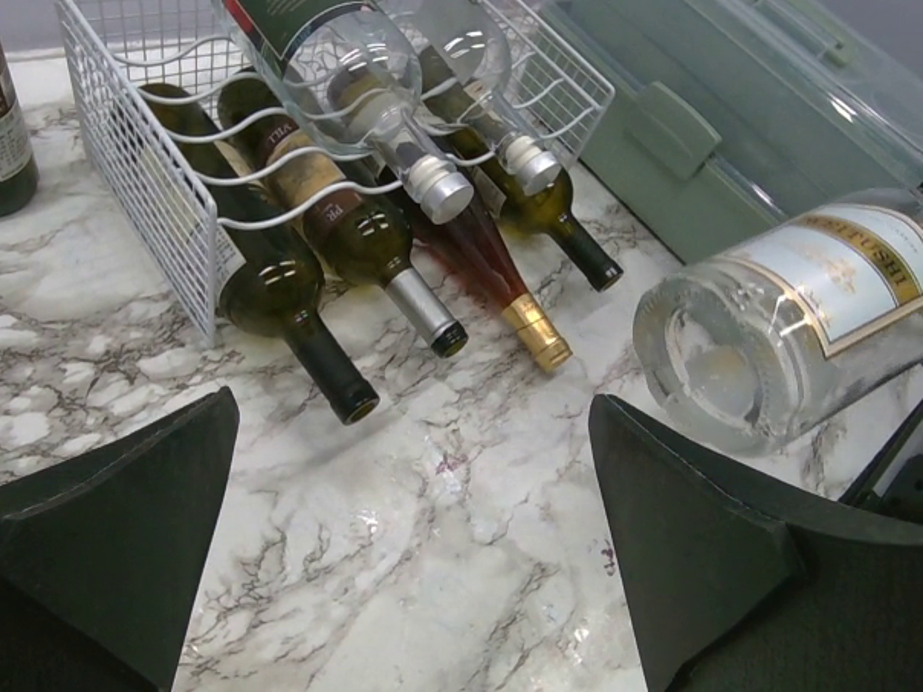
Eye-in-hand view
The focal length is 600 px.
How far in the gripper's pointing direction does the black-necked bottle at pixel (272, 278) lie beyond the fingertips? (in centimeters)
19.6 cm.
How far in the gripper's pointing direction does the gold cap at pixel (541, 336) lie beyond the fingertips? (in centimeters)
22.9 cm.
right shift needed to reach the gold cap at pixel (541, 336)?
Yep.
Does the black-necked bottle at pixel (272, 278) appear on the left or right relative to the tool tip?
Left.
